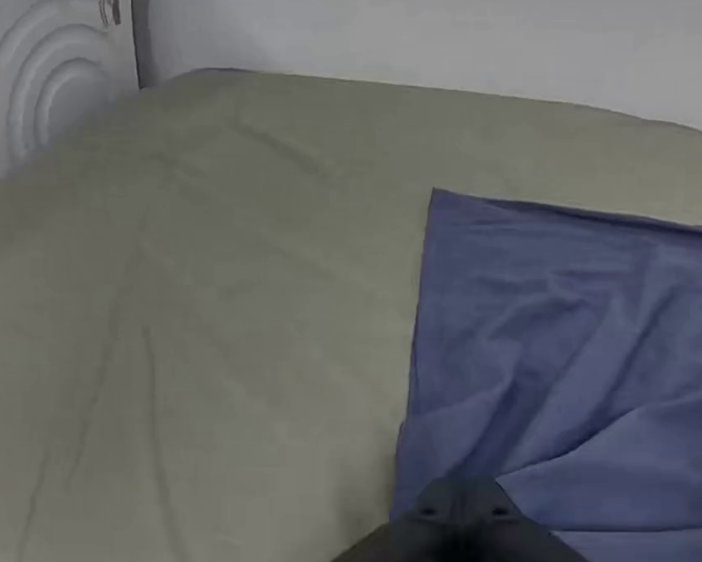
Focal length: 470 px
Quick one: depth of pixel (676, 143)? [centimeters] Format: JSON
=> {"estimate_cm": 76}
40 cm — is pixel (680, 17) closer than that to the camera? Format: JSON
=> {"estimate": false}
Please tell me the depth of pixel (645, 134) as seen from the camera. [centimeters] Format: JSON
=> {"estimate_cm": 79}
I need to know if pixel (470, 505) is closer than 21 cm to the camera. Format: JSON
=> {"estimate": true}
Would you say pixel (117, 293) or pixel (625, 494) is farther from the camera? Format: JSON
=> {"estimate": "pixel (117, 293)"}
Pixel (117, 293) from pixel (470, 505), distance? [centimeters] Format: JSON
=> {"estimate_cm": 39}
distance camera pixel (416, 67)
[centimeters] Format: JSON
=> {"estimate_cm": 108}
